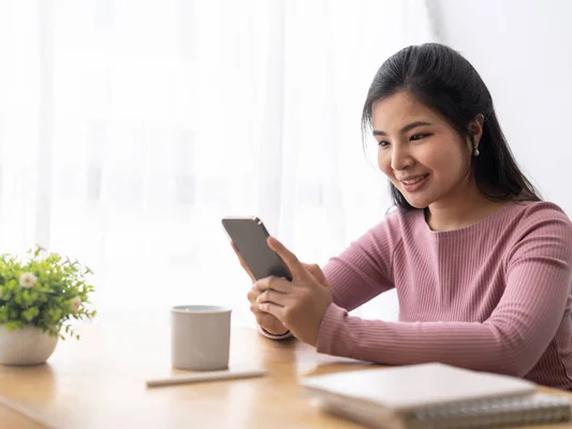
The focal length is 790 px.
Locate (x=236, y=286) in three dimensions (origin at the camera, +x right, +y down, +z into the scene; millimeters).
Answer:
(-154, 225, 2451)

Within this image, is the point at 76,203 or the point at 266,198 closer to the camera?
the point at 76,203

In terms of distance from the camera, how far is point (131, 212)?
2.24 meters

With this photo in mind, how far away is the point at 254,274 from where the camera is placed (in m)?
1.33

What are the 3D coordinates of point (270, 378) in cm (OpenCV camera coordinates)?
(-2, 22, 108)

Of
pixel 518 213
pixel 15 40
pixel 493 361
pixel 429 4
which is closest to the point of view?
pixel 493 361

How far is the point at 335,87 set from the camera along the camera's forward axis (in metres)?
2.73

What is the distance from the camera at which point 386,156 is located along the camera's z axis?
156 centimetres

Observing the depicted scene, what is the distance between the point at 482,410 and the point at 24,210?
1550mm

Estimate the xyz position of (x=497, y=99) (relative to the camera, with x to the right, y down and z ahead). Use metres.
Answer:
(0.72, -0.39, 2.68)

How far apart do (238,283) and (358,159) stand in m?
0.68

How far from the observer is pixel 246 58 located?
2.48 m

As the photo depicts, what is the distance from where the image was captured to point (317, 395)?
2.81ft

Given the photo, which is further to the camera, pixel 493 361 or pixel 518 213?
pixel 518 213

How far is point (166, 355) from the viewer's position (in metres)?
1.24

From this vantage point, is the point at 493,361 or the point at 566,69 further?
the point at 566,69

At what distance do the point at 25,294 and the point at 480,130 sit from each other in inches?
36.3

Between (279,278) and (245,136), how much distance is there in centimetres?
130

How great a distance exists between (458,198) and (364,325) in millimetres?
507

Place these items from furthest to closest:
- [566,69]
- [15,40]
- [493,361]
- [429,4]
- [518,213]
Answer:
[429,4] → [566,69] → [15,40] → [518,213] → [493,361]

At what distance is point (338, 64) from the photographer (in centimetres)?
277

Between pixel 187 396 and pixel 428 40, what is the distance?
219 cm

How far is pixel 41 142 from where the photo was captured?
204 centimetres
